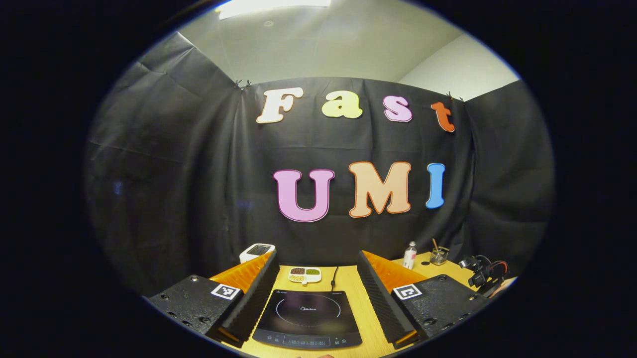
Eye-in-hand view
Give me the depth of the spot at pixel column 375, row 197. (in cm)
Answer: 74.5 centimeters.
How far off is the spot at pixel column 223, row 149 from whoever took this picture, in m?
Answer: About 0.783 meters.
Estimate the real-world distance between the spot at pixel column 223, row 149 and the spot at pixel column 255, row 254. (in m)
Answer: It's about 0.657 meters.
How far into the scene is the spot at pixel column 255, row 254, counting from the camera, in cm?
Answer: Somewhere near 55.2 centimeters.
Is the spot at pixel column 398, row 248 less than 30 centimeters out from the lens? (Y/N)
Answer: N
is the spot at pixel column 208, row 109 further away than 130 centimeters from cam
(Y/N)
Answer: N
